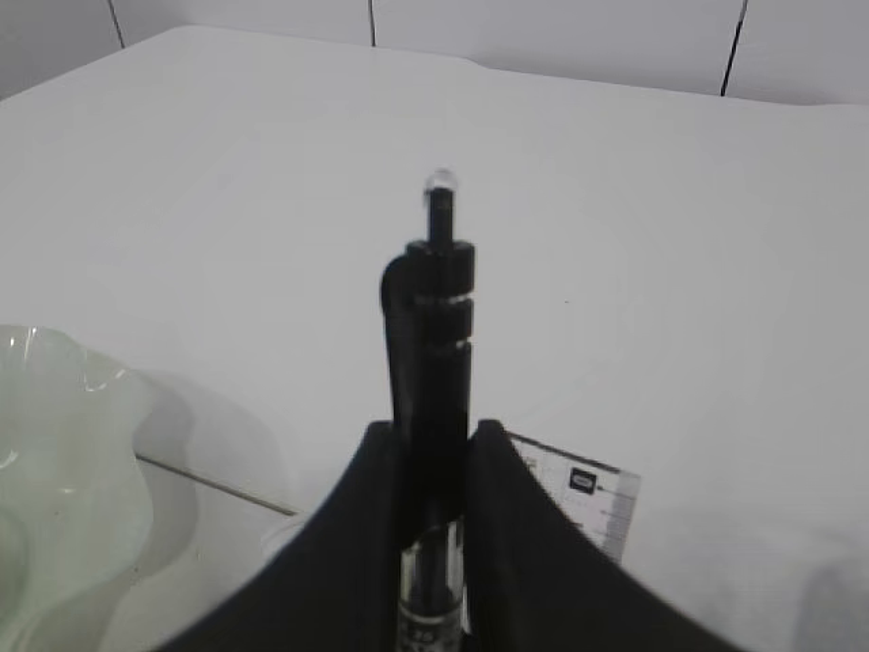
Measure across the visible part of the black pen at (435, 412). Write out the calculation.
Actual size ≈ 1.3 cm
Edges: (393, 412), (469, 412)
Apparent size = 469 - 393 = 76 px
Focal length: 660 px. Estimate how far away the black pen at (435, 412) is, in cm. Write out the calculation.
Distance = focal length × actual size / apparent size = 660 × 1.3 / 76 = 11.3 cm
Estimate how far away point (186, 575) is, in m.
0.280
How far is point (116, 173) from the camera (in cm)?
57.1
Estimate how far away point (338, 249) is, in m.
0.471
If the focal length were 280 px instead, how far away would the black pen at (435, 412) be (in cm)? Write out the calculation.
Distance = focal length × actual size / apparent size = 280 × 1.3 / 76 = 4.8 cm
